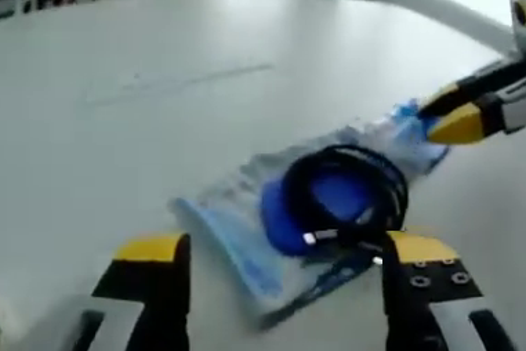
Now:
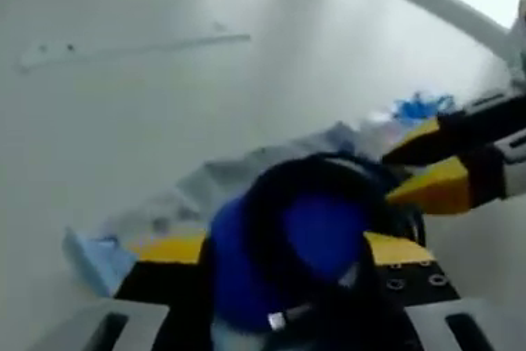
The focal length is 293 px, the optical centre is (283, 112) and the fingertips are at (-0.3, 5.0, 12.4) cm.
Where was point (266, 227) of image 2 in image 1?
[298, 189]
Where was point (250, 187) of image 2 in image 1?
[286, 170]
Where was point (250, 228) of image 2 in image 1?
[288, 190]
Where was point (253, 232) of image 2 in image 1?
[290, 193]
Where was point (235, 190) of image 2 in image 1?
[275, 171]
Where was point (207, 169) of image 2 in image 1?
[257, 158]
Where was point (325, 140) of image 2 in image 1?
[336, 138]
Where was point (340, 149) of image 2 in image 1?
[349, 144]
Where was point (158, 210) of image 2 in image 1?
[227, 185]
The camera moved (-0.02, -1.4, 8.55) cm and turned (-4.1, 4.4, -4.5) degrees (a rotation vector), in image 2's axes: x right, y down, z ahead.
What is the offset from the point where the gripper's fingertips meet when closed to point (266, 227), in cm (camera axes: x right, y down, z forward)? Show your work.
Match in image 1: (298, 189)
Lens distortion: small
With the camera's turn undone = (298, 189) rotated by (4.1, -4.4, 4.5) degrees = (270, 167)
Disparity in y = 167 - 227 = -60 px
Pixels from centre = 167 - 112 = 55 px
Depth = (focal length × move down - pixels from centre × move ahead) / disparity = (293 × (-1.4) - 55 × 8.55) / (-60) = (-410.2 - 470.25) / (-60) = -880.45 / (-60) = 14.7 cm
Right of the camera ≈ -0.9 cm
Down from the camera ≈ 6.1 cm
From the fingertips = (right, down, depth) - fingertips = (-0.9, 6.1, 14.7) - (-0.3, 5.0, 12.4) = (-0.6, 1.1, 2.3) cm
Would closing now pinch that exact spot? no
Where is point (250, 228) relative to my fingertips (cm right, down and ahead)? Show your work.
Match in image 1: (288, 190)
Lens distortion: small
With the camera's turn undone = (288, 190) rotated by (4.1, -4.4, 4.5) degrees = (260, 167)
Disparity in y = 167 - 228 = -61 px
Pixels from centre = 167 - 112 = 55 px
Depth = (focal length × move down - pixels from centre × move ahead) / disparity = (293 × (-1.4) - 55 × 8.55) / (-61) = (-410.2 - 470.25) / (-61) = -880.45 / (-61) = 14.4 cm
Right of the camera ≈ -1.7 cm
Down from the camera ≈ 6.1 cm
From the fingertips = (right, down, depth) - fingertips = (-1.7, 6.1, 14.4) - (-0.3, 5.0, 12.4) = (-1.4, 1.1, 2.0) cm
Would closing now pinch that exact spot? no
